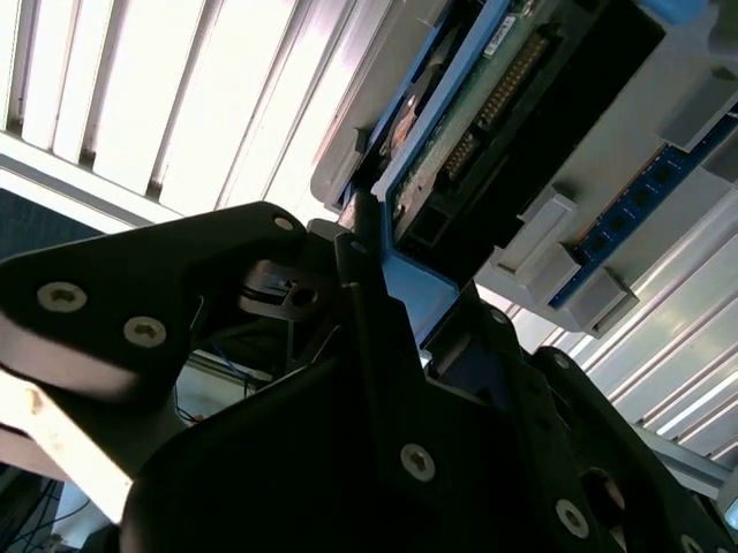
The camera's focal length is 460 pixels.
In the actual world, the point at (691, 121) is how far from the point at (158, 356)? Around 26 centimetres
Relative to the camera, is the point at (158, 356) nearer than the point at (226, 372)? Write 1 for yes and 0 for no. 1
Does the point at (691, 121) fall at a range of less than 10 centimetres from the camera? Write 1 for yes and 0 for no. 0
how far away is the point at (507, 269) from the camera in this shot Around 27 centimetres
